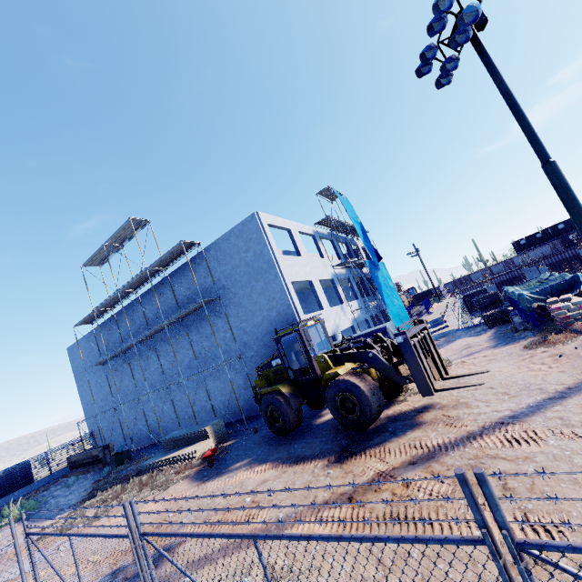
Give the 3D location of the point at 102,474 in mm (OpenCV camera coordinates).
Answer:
(-12705, 12338, 19594)

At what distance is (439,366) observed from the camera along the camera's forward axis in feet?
32.6

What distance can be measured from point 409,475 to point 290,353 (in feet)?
25.3

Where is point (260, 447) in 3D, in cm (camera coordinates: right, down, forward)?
(-132, 681, 1263)

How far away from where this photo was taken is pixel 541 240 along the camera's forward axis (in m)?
60.6

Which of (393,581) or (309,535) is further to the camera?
(393,581)

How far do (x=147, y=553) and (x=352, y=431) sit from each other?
306 inches

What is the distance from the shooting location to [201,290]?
20531mm

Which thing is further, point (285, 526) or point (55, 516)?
point (55, 516)

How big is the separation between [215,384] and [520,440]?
17.8 m

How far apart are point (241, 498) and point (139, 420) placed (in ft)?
68.6

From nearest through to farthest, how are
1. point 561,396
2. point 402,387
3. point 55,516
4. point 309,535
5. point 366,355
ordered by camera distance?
point 309,535 < point 561,396 < point 366,355 < point 402,387 < point 55,516

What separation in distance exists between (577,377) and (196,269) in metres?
19.7

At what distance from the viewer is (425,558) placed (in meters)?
4.49

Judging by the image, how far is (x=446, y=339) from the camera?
19141 mm

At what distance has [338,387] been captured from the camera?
10.1 metres

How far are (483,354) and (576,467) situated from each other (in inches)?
358

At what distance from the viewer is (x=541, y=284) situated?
14.7 metres

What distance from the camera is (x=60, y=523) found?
43.4ft

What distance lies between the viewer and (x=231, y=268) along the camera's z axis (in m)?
19.0

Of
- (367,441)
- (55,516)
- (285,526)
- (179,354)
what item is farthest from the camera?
(179,354)

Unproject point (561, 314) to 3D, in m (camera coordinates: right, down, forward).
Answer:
(10.47, 0.90, 11.26)
